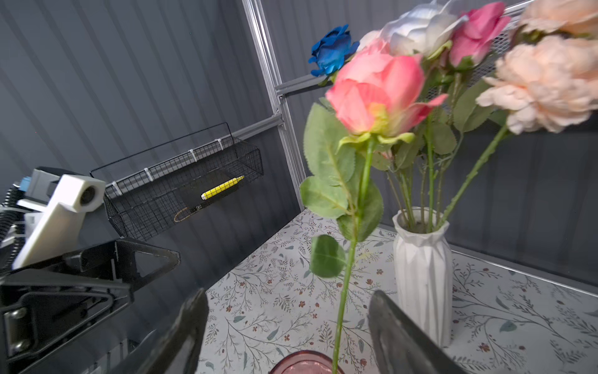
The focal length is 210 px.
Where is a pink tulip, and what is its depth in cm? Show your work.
Position in the image: (472, 38)
Edges: (464, 24), (491, 43)
Size in pixels = √((491 - 464)² + (43 - 24)²) = 33 px
True size ≈ 3.6 cm
Depth = focal length × true size / size in pixels = 210 × 3.6 / 33 = 22.9 cm
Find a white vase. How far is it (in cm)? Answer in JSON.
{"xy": [422, 251], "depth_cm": 30.1}
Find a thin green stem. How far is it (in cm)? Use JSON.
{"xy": [491, 148], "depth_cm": 22.4}
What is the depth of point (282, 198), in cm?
89.5
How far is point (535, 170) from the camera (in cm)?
39.2
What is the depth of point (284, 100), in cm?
79.3
